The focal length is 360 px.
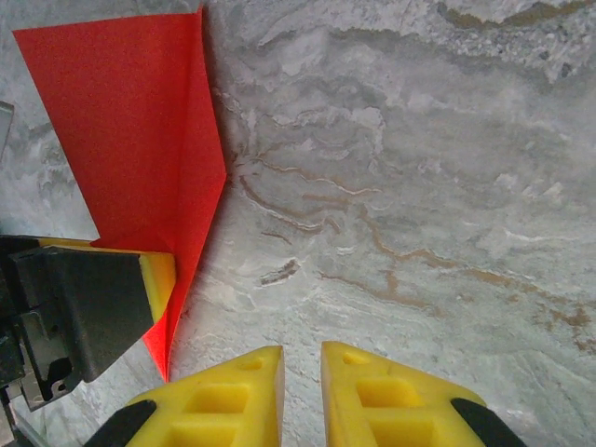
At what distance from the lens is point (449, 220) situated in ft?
0.369

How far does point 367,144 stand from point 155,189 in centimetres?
12.3

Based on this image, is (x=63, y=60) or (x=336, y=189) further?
(x=63, y=60)

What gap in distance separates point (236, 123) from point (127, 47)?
2.52 inches

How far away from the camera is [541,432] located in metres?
0.098

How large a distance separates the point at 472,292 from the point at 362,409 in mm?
64

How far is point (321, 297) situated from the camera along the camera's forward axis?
0.476ft

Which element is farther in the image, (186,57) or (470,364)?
(186,57)

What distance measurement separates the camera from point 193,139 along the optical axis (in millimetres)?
193

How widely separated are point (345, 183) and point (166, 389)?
92mm

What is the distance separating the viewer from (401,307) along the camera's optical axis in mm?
123

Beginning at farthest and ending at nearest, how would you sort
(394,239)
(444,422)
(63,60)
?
(63,60)
(394,239)
(444,422)

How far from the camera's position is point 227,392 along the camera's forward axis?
7.2 centimetres

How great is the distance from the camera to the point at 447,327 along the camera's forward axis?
114mm

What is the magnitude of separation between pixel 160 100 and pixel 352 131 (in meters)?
0.111

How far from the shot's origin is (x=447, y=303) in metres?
0.114

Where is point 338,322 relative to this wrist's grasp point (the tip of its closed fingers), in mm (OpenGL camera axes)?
(14, -3, -47)

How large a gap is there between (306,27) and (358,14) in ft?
0.079

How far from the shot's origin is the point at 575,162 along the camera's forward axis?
0.092 metres

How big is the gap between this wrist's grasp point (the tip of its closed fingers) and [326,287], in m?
0.052

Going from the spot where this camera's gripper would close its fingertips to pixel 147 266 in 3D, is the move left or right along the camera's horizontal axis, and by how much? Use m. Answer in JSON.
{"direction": "left", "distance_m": 0.073}

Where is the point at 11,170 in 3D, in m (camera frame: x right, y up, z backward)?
(-0.355, 0.065, -0.444)

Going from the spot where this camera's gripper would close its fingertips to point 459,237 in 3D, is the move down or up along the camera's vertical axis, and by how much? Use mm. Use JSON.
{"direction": "up", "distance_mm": 31}

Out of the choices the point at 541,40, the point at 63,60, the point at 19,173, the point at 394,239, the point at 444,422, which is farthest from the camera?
the point at 19,173

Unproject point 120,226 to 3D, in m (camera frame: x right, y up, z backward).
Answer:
(-0.095, -0.002, -0.192)

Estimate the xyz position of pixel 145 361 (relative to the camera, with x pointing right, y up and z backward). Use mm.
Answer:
(-102, -92, -240)
